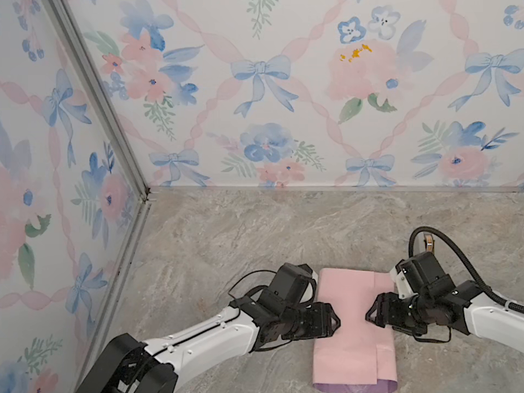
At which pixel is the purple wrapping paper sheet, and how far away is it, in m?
(360, 357), 0.837 m
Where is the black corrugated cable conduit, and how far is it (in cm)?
(505, 300), 59.1 cm
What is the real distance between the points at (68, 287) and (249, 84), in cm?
63.6
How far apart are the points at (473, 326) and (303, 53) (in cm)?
71.8
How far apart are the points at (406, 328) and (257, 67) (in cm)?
69.6
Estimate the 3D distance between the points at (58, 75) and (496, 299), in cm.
97.7
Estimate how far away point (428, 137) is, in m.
1.153
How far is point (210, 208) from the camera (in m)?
1.200
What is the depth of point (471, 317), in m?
0.621
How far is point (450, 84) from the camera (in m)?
1.030
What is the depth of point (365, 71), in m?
1.003
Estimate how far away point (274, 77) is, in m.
1.014
